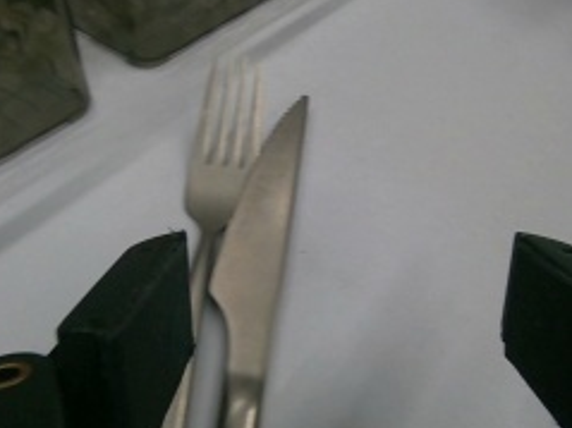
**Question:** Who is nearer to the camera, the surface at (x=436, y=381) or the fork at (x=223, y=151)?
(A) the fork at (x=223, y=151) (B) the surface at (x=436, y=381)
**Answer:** B

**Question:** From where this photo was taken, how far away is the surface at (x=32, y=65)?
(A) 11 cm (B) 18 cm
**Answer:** B

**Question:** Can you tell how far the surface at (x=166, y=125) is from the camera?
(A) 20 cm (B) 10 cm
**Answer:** A

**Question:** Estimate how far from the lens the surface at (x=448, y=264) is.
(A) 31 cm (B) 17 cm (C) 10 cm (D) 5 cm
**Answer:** B

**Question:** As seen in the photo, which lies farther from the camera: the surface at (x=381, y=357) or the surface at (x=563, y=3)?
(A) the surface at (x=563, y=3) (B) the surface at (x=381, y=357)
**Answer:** A

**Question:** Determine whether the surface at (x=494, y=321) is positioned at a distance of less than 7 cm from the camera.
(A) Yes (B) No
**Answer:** B

